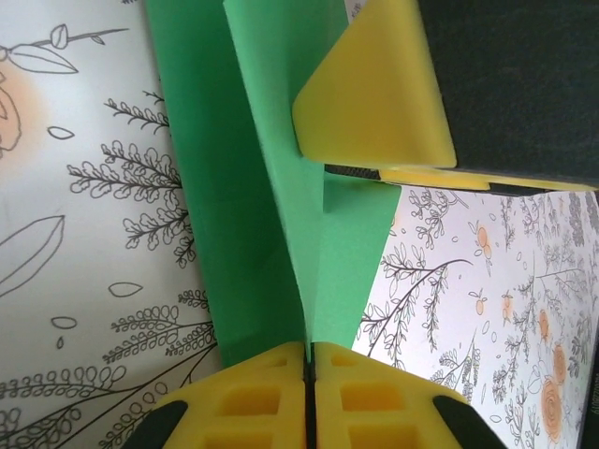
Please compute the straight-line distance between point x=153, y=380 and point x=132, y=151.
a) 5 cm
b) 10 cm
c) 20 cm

a)

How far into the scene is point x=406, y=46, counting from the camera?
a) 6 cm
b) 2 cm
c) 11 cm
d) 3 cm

a)

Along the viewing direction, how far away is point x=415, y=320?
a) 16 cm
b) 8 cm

a)

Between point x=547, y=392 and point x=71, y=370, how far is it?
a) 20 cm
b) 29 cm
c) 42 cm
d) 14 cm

b)

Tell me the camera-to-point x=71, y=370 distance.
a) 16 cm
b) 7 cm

b)

